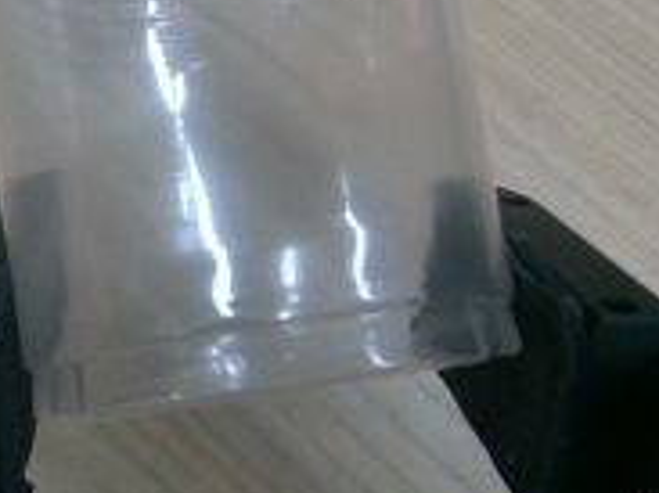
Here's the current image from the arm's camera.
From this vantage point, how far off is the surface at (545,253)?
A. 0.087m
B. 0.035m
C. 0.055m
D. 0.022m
A.
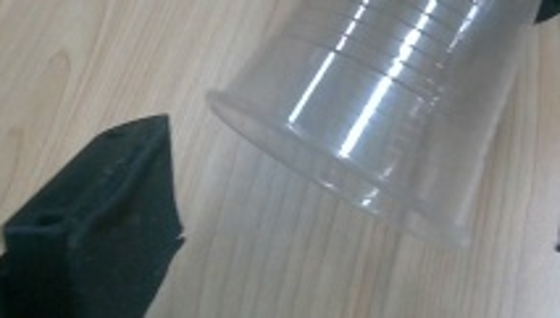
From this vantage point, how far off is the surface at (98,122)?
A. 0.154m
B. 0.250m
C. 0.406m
B.
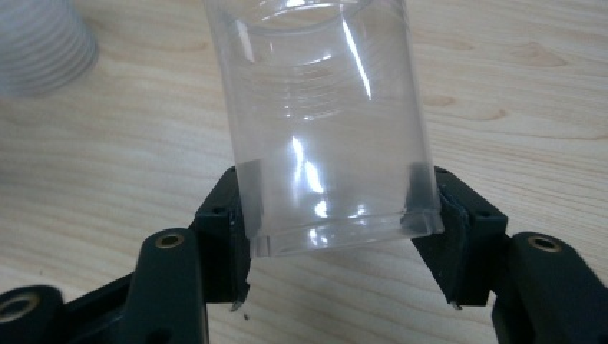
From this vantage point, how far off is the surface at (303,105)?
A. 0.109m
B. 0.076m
B.
